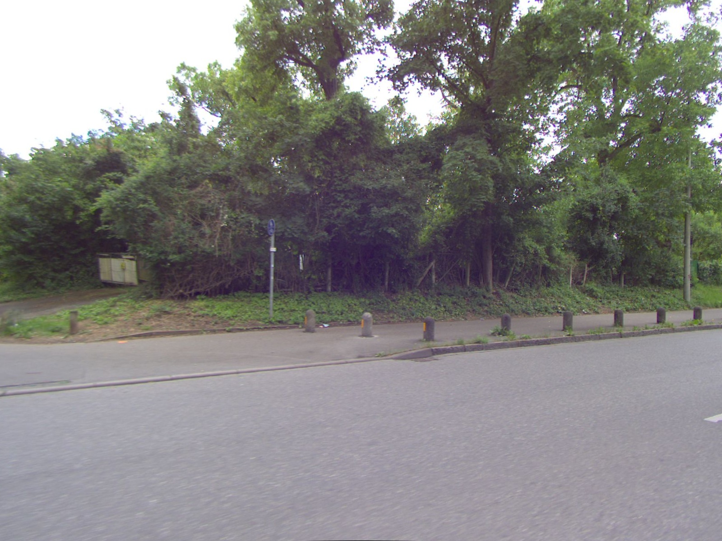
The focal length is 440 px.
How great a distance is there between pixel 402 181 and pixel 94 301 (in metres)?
9.28

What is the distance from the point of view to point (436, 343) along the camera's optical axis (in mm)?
9340

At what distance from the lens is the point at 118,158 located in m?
15.4

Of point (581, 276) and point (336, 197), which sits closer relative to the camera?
point (336, 197)

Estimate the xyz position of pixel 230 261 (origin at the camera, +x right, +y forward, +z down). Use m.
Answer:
(-3.78, 12.89, -0.26)

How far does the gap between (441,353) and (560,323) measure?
560cm

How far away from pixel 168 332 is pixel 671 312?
61.4 ft

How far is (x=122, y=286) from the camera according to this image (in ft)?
51.5

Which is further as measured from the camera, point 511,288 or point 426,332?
point 511,288

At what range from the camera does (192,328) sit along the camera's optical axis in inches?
417

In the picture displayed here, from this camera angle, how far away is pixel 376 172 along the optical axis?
13436mm

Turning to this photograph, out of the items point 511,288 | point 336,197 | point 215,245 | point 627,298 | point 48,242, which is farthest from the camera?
point 627,298

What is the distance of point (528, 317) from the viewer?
14852 millimetres

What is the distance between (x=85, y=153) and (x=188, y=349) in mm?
10576

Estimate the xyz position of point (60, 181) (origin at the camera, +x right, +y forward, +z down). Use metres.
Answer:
(-10.07, 14.98, -2.89)

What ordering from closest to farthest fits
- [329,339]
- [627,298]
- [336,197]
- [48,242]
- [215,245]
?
[329,339]
[215,245]
[336,197]
[48,242]
[627,298]

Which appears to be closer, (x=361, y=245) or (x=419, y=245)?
(x=361, y=245)

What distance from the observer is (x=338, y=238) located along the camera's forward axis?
14452 mm

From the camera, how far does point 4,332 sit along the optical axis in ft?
32.2

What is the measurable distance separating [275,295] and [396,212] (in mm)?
4953

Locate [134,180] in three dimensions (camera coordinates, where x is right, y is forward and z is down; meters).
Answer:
(-6.36, 12.55, -2.44)

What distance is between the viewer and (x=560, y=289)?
19.7m

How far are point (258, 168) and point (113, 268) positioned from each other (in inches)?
274
